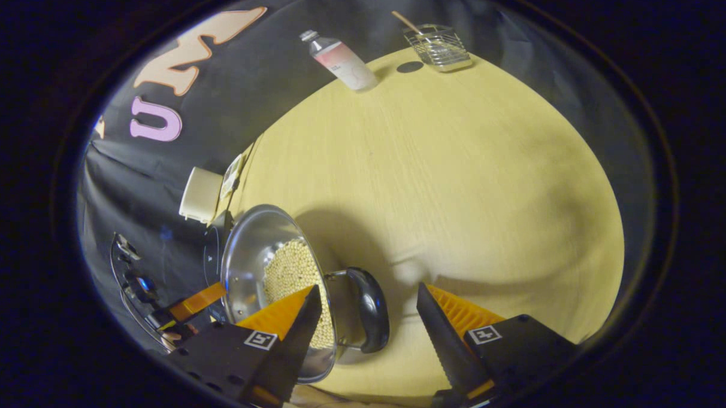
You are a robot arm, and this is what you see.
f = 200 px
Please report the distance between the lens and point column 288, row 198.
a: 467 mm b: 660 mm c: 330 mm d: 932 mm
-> c
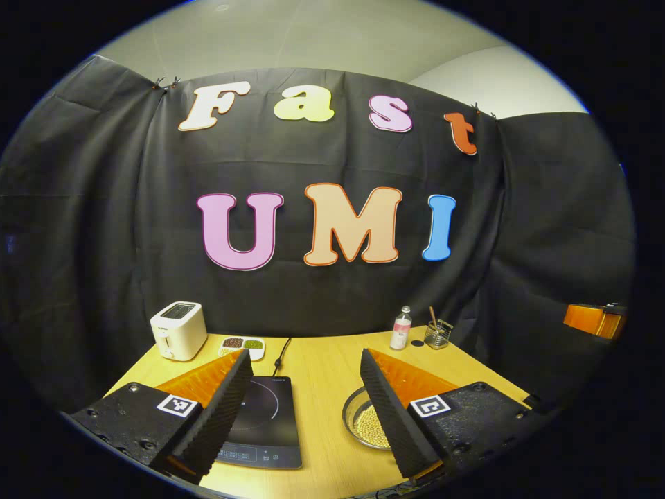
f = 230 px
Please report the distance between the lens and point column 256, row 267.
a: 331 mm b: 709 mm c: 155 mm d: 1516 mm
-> b
